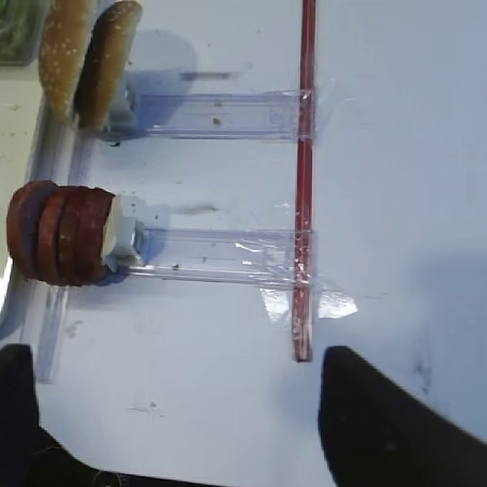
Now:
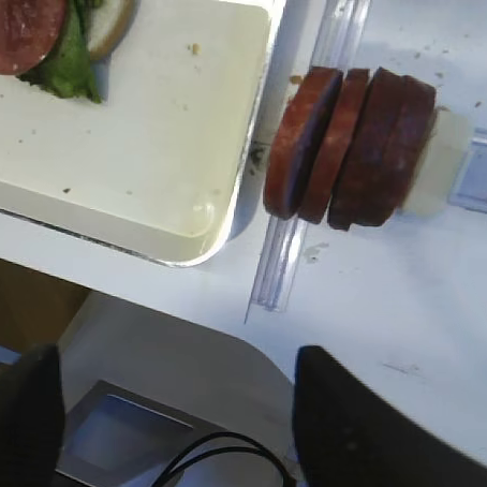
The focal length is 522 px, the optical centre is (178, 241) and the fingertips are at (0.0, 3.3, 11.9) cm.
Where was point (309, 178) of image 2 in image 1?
[38, 236]
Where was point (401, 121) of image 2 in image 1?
[88, 201]
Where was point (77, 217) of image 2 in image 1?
out of view
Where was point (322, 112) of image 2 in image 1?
[42, 201]
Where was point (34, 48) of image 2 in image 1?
out of view
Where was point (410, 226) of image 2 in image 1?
[131, 296]
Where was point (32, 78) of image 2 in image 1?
out of view
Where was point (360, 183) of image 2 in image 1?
[70, 238]
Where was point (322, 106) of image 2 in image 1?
[42, 198]
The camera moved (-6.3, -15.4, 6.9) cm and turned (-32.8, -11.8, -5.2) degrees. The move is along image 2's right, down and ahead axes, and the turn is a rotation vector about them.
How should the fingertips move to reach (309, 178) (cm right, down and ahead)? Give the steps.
Same point in image 1: (38, 236)
Lens distortion: small
Corrected for the turn = (38, 236) rotated by (32.8, 11.8, 5.2) degrees = (152, -107)
Shift in y = -107 − 178 = -285 px
Pixels from centre = -107 − 241 = -348 px
Depth = (focal length × move down − pixels from centre × move ahead) ÷ shift = (522 × (-15.4) − (-348) × 6.9) ÷ (-285) = (-8038.8 − (-2401.2)) ÷ (-285) = -5637.6 ÷ (-285) = 19.8 cm
Right of the camera = (x − centre x) × depth ÷ focal length = (309 − 178) × 19.8 ÷ 522 = 5.0 cm
Down from the camera = (y − centre y) × depth ÷ focal length = (178 − 241) × 19.8 ÷ 522 = -2.4 cm
Offset = (right, down, depth) − fingertips = (5.0, -2.4, 19.8) − (0.0, 3.3, 11.9) = (5.0, -5.7, 7.9) cm
Between the fingers? no
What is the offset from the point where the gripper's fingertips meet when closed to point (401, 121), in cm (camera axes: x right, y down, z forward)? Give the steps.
Same point in image 1: (88, 201)
Lens distortion: small
Corrected for the turn = (88, 201) rotated by (32.8, 11.8, 5.2) degrees = (212, -157)
Shift in y = -157 − 121 = -278 px
Pixels from centre = -157 − 241 = -398 px
Depth = (focal length × move down − pixels from centre × move ahead) ÷ shift = (522 × (-15.4) − (-398) × 6.9) ÷ (-278) = (-8038.8 − (-2746.2)) ÷ (-278) = -5292.6 ÷ (-278) = 19.0 cm
Right of the camera = (x − centre x) × depth ÷ focal length = (401 − 178) × 19.0 ÷ 522 = 8.1 cm
Down from the camera = (y − centre y) × depth ÷ focal length = (121 − 241) × 19.0 ÷ 522 = -4.4 cm
Offset = (right, down, depth) − fingertips = (8.1, -4.4, 19.0) − (0.0, 3.3, 11.9) = (8.1, -7.7, 7.1) cm
Between the fingers? no
